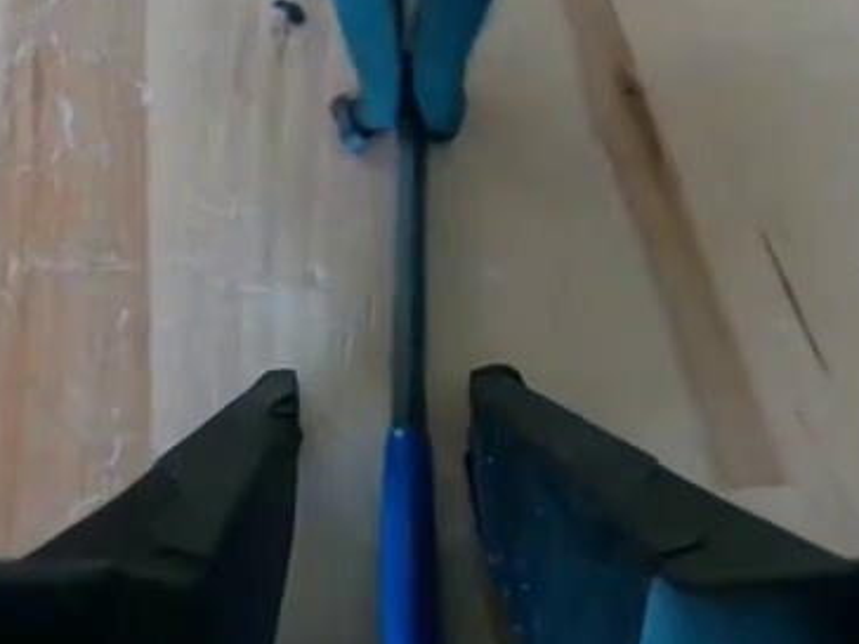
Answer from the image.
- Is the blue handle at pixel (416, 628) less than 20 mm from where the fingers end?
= No.
